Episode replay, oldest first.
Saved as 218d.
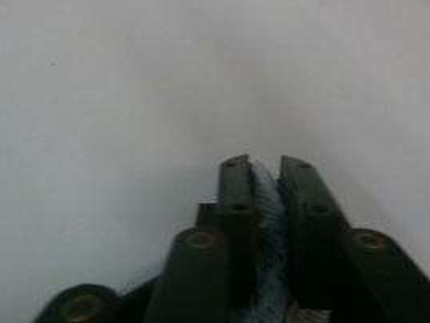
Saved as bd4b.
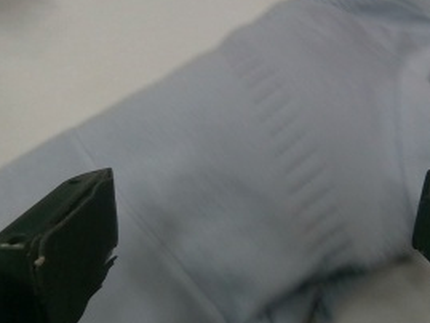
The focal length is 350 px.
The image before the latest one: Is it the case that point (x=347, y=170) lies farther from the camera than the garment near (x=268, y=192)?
Yes.
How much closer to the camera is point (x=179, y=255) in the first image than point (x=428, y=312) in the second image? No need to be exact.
6 cm.
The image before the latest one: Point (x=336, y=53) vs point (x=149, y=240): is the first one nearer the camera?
No.
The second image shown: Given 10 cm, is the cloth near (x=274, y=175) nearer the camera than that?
No.
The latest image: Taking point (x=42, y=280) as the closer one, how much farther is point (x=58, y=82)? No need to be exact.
Approximately 20 cm.
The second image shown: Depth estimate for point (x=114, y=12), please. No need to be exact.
Approximately 32 cm.
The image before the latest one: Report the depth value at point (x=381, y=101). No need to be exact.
Approximately 13 cm.
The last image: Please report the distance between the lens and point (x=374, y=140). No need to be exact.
Approximately 17 cm.
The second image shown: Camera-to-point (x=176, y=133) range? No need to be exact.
Approximately 18 cm.
